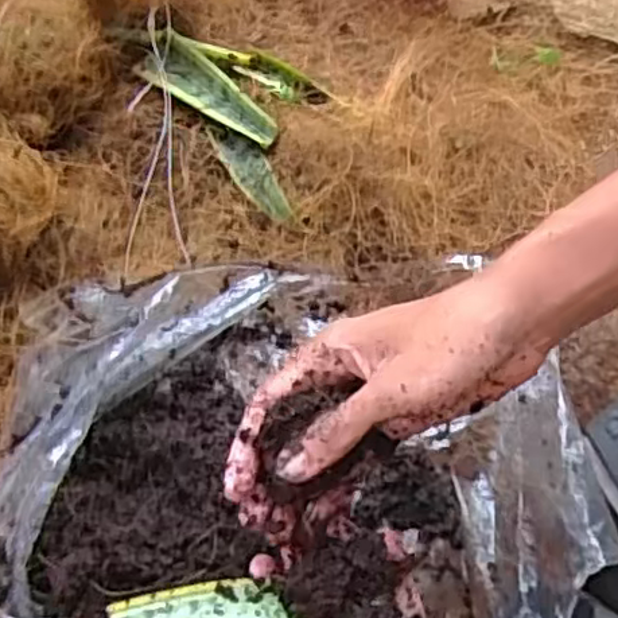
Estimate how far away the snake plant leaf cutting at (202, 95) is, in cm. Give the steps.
Edge pixels: (149, 52), (278, 129)
Physical span ≈ 11.3 cm
Apparent span = √((278 − 149)² + (129 − 52)²) = 150 px
Focal length ≈ 790 px
Distance from the camera = focal length × physical span / apparent span = 790 × 11.3 / 150 = 59.5 cm
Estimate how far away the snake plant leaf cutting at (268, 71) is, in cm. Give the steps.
Edge pixels: (190, 40), (324, 102)
Physical span ≈ 11.5 cm
Apparent span = √((324 − 190)² + (102 − 40)²) = 148 px
Distance from the camera = focal length × physical span / apparent span = 790 × 11.5 / 148 = 61.4 cm
